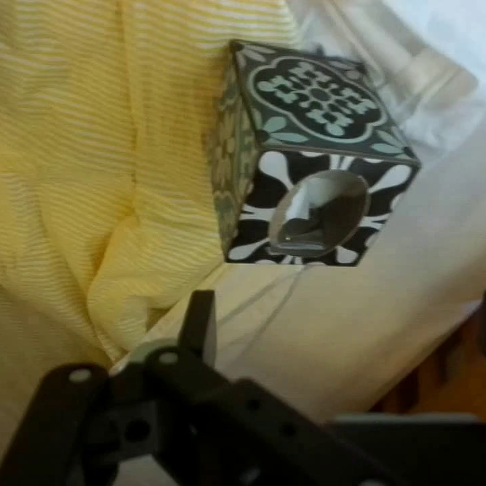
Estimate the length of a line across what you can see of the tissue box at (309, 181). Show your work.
Physical size ≈ 16.2 cm
Edge pixels: (295, 263), (332, 57)
Size in pixels = √((332 - 295)² + (263 - 57)²) = 209 px
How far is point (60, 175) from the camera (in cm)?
53.9
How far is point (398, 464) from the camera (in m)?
0.086
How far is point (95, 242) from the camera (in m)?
0.590
